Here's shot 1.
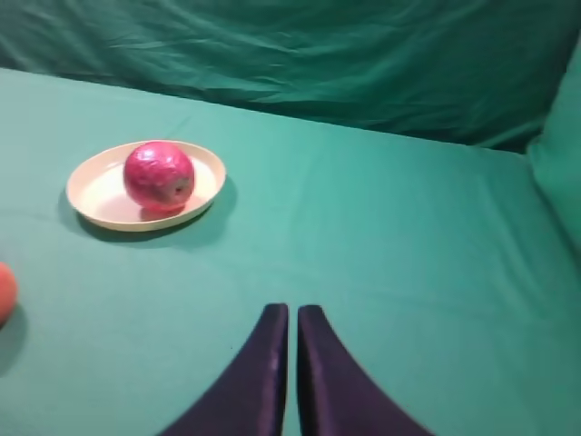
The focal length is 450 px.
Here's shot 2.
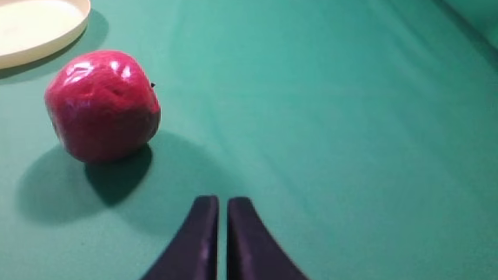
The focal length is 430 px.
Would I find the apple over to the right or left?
left

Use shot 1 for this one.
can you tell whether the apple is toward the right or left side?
left

